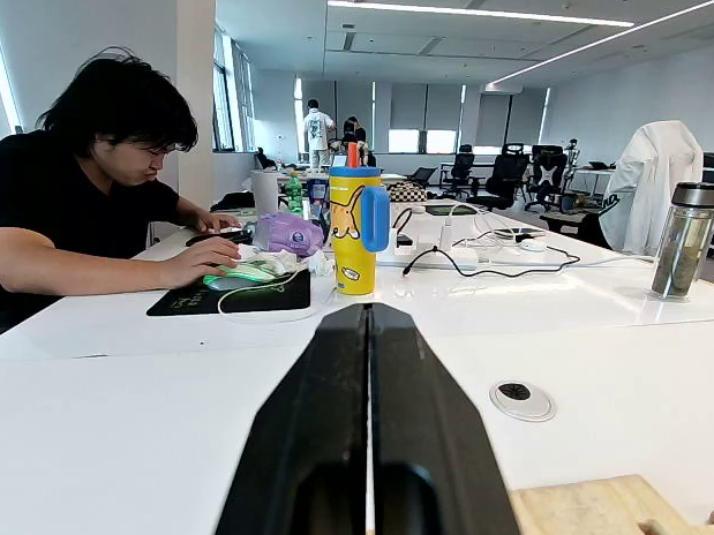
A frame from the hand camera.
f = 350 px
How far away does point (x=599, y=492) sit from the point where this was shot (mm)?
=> 206
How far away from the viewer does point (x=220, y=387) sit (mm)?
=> 354
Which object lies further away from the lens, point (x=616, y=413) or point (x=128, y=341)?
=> point (x=128, y=341)
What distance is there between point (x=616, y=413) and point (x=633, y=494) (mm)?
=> 126
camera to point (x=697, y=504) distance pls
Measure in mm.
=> 220
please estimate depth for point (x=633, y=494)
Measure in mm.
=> 205
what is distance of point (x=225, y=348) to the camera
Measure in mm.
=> 433
